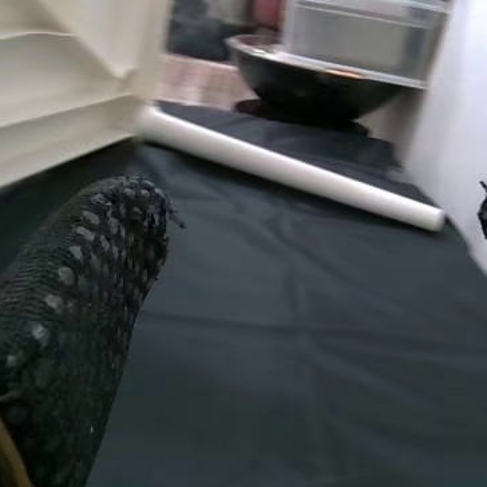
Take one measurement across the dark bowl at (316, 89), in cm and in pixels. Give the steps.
Physical size: about 27.7 cm
Edge pixels: (233, 58), (370, 110)
Size in pixels = sqrt((370 - 233)^2 + (110 - 58)^2) = 147 px
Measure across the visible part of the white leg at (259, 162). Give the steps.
Physical size: about 36.1 cm
Edge pixels: (139, 119), (441, 228)
Size in pixels = sqrt((441 - 139)^2 + (228 - 119)^2) = 321 px
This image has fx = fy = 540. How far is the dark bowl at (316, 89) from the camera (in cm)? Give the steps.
Depth = focal length * physical size / size in pixels = 540 * 27.7 / 147 = 101.8 cm
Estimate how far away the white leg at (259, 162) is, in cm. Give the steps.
Depth = focal length * physical size / size in pixels = 540 * 36.1 / 321 = 60.7 cm
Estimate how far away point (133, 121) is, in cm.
60.6
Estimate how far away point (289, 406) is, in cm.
31.0
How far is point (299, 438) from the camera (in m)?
0.289
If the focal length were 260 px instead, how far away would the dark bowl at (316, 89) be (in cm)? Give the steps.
Depth = focal length * physical size / size in pixels = 260 * 27.7 / 147 = 49.0 cm
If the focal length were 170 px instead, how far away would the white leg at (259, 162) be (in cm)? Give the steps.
Depth = focal length * physical size / size in pixels = 170 * 36.1 / 321 = 19.1 cm
